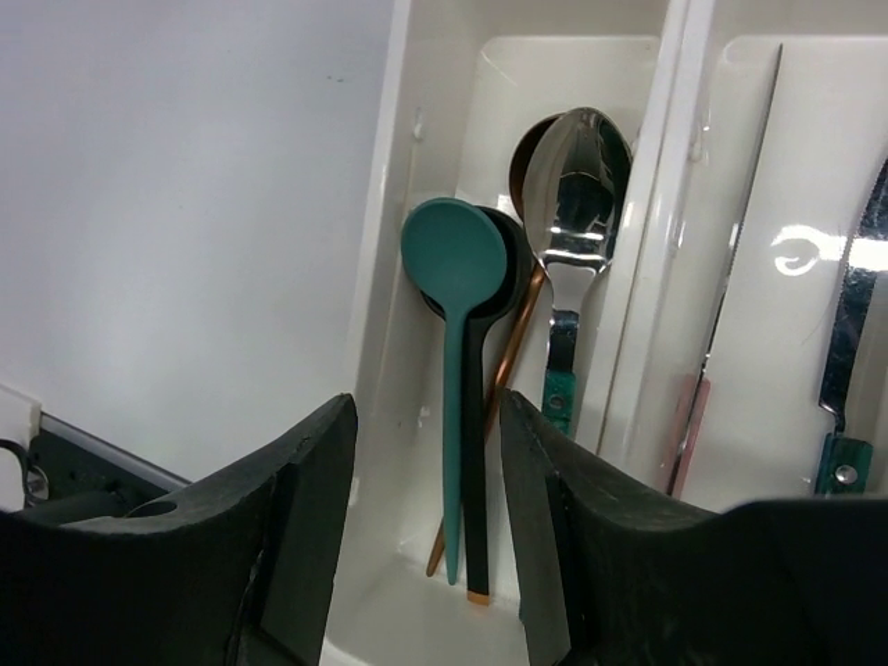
> If the teal spoon located at (451, 243) and the silver knife located at (855, 357) swapped places, would the teal spoon located at (451, 243) end up farther left in the picture?
(A) no
(B) yes
A
> From the camera's viewpoint, on which side of the teal spoon located at (451, 243) is the silver knife located at (855, 357) located: right or left?
(A) right
(B) left
A
